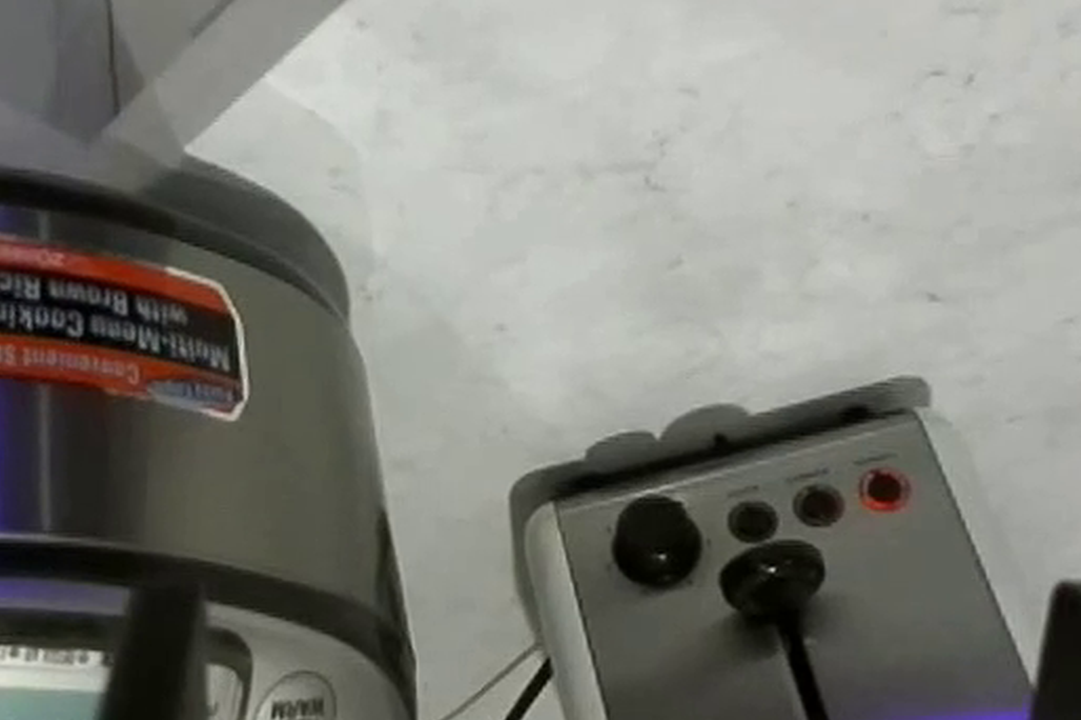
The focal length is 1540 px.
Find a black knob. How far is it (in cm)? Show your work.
Location: (768, 582)
Opposite edges: (730, 604), (822, 558)
Size in pixels = sqrt((822 - 730)^2 + (604 - 558)^2) = 103 px
True size: about 3.2 cm
Depth = focal length * true size / size in pixels = 1540 * 3.2 / 103 = 47.8 cm
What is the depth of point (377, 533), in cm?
39.0
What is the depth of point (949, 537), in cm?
50.7
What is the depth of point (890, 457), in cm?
52.6
